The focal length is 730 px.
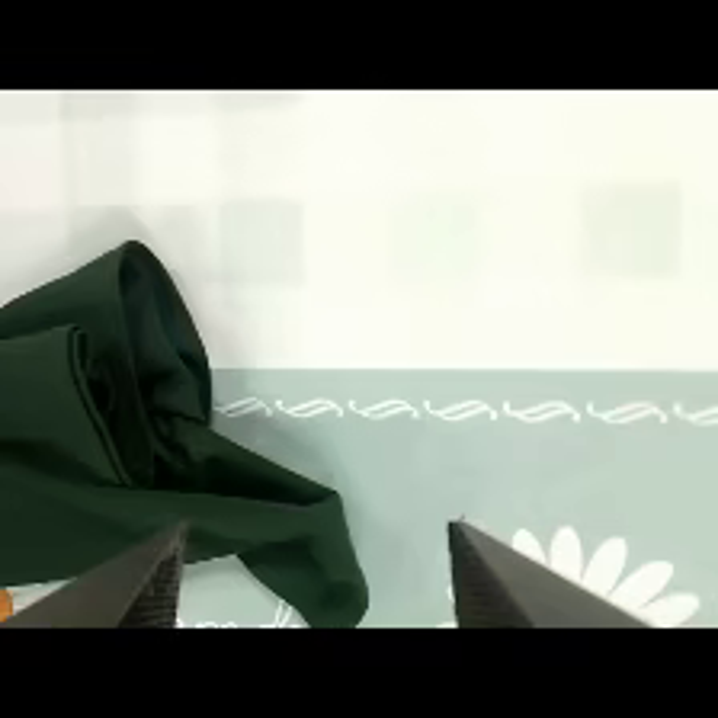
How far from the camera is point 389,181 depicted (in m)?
0.330

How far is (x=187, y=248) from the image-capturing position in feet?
1.163

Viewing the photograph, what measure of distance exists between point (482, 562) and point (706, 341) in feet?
0.669

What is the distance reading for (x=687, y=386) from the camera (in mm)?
318

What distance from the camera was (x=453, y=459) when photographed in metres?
0.346

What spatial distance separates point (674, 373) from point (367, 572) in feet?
0.553

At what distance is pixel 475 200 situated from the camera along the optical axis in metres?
0.323

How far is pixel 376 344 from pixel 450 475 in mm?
71

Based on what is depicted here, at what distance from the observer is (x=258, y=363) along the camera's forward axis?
0.358 metres

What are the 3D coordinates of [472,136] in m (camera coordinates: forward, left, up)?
(0.320, -0.070, 0.114)

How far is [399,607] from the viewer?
366 mm

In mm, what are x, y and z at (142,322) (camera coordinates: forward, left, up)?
(334, 77, 35)

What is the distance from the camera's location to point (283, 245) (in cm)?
34.5

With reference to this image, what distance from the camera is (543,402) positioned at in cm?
33.1

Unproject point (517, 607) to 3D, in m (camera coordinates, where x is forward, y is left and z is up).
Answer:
(0.149, -0.042, -0.042)

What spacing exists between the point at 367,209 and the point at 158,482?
0.518ft

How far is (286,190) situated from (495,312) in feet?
0.364

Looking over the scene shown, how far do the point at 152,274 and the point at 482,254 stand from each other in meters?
0.150
